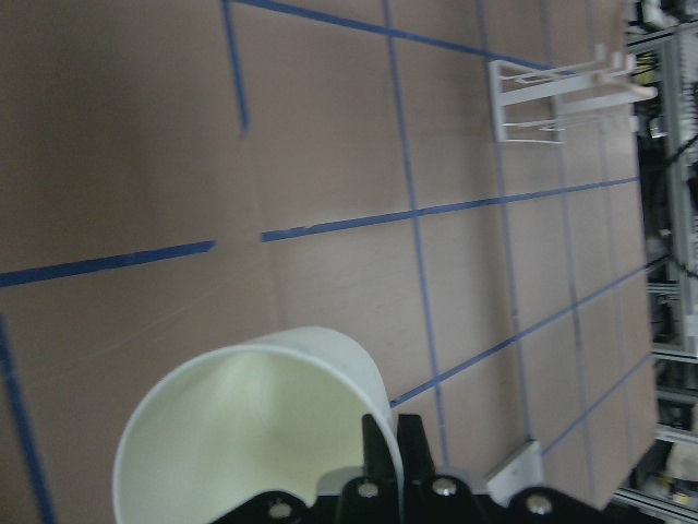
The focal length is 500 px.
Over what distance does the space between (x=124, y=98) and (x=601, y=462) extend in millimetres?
887

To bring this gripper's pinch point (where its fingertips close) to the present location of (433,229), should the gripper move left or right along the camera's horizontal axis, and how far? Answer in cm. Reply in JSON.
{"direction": "right", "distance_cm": 8.2}

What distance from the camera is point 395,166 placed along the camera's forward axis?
555 millimetres

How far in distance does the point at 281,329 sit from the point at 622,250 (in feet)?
2.13

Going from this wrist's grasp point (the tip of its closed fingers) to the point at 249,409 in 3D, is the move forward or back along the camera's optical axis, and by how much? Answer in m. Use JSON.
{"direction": "forward", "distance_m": 0.042}

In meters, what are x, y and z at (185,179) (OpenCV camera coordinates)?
(-0.141, -0.069, 0.424)

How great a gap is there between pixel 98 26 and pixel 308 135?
0.19 m

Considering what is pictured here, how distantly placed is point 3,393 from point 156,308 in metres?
0.12

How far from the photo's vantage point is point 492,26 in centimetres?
63.6

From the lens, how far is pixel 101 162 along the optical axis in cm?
38.7

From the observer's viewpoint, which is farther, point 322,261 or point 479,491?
point 322,261

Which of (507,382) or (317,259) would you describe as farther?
(507,382)

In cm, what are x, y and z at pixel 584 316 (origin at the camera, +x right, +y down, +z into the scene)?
(36.3, 8.6, 79.6)

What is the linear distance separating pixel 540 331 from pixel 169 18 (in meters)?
0.61

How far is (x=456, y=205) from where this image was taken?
24.12 inches

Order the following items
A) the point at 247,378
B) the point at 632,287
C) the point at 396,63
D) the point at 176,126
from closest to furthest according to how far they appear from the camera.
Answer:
1. the point at 247,378
2. the point at 176,126
3. the point at 396,63
4. the point at 632,287

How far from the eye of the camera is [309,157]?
49.1 cm

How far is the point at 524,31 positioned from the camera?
0.67 m

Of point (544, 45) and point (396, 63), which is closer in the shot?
point (396, 63)

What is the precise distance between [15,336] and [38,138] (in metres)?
0.14

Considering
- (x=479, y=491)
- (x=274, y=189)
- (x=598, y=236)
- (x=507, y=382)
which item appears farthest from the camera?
(x=598, y=236)

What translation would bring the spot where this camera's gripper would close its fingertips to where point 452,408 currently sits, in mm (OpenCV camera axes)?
(110, 125, 467)

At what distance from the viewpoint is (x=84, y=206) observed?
1.251ft

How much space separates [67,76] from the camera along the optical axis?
1.213ft

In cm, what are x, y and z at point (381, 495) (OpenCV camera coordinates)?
(0.6, 5.2, 11.1)

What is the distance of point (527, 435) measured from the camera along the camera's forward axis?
72.3 centimetres

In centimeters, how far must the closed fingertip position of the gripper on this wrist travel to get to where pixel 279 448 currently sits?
6.4
